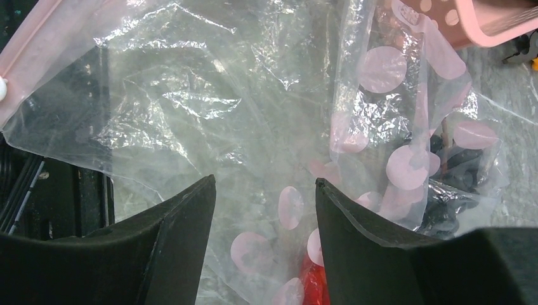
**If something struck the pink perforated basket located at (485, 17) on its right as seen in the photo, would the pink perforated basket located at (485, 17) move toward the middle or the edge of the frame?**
the middle

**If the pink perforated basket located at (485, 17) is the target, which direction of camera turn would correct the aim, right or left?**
right

